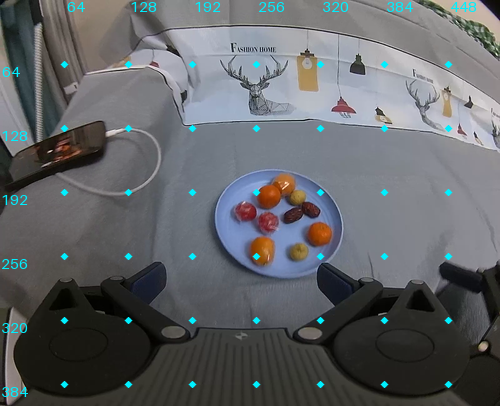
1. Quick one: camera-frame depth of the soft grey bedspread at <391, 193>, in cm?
40.4cm.
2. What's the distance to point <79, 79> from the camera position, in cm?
62.6cm.
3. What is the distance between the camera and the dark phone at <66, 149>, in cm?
21.7cm.
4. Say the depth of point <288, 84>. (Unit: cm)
57.2cm.
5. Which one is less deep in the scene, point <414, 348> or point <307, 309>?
Point <414, 348>.
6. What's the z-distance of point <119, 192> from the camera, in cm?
22.5cm.
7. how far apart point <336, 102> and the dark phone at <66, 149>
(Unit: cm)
64.8cm.
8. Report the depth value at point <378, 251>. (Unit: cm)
32.7cm.
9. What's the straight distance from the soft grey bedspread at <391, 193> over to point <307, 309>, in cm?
29.7cm.
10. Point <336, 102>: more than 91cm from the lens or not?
No.
